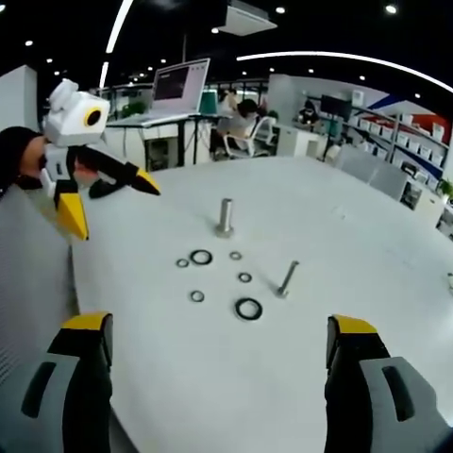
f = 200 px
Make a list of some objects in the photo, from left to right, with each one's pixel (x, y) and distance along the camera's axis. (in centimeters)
1. laptop: [177, 90]; 72.5 cm
2. black rubber ring: [198, 296]; 23.8 cm
3. silver metal bolt: [224, 229]; 33.9 cm
4. white office chair: [262, 132]; 298.5 cm
5. silver metal bolt: [282, 292]; 24.4 cm
6. white cabinet: [293, 142]; 281.4 cm
7. black computer monitor: [329, 105]; 257.3 cm

